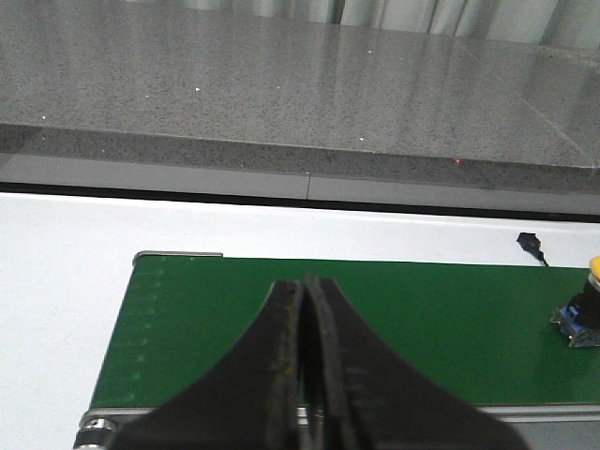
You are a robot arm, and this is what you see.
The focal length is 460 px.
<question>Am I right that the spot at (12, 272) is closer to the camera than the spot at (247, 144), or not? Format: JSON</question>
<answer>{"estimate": true}</answer>
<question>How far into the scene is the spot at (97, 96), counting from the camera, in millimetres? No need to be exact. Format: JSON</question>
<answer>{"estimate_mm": 622}</answer>
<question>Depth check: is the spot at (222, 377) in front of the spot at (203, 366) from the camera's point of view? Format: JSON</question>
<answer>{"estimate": true}</answer>
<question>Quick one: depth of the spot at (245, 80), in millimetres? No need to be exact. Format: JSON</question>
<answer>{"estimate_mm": 734}</answer>
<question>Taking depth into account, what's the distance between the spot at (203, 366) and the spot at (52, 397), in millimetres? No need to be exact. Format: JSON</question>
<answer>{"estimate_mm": 142}</answer>
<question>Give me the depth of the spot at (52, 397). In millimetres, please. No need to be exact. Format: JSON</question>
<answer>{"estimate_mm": 373}</answer>
